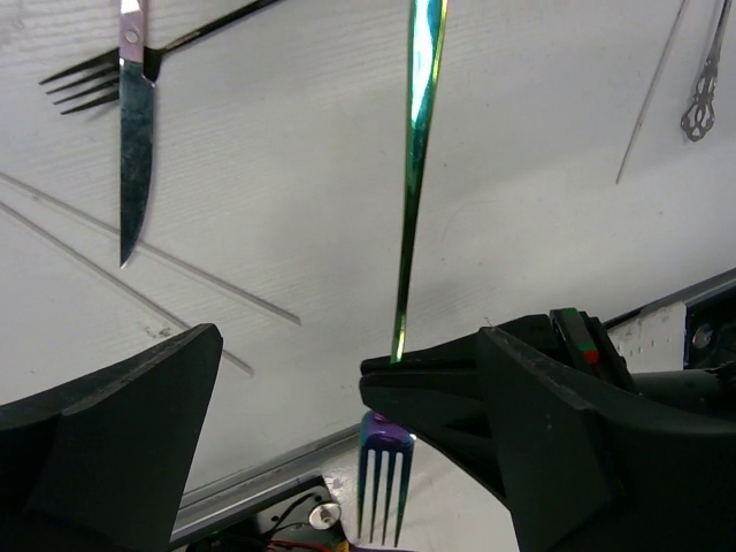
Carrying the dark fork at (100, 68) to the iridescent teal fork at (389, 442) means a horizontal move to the right in the frame.
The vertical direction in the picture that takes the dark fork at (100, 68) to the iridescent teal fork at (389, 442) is down.
